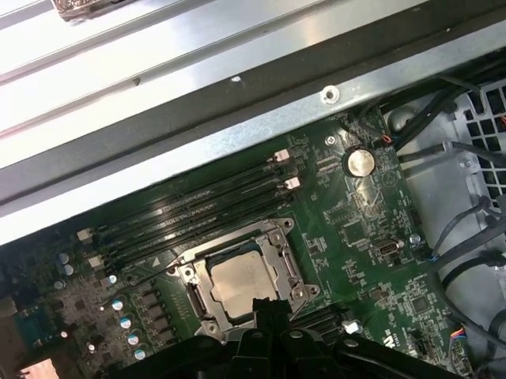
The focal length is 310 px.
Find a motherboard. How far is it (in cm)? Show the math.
Position in the image: (304, 219)
Edges: (25, 342), (422, 233)
Apparent size = sqrt((422 - 25)**2 + (342 - 233)**2) = 412 px
True size ~ 31.2 cm
Distance = focal length * true size / apparent size = 310 * 31.2 / 412 = 23.5 cm
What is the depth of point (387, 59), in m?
0.085
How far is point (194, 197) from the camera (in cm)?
23.4
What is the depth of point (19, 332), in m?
0.225
